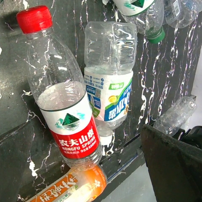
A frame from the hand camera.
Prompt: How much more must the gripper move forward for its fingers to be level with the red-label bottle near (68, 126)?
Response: Approx. 3.6 cm

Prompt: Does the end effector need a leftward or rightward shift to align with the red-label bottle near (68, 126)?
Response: Left

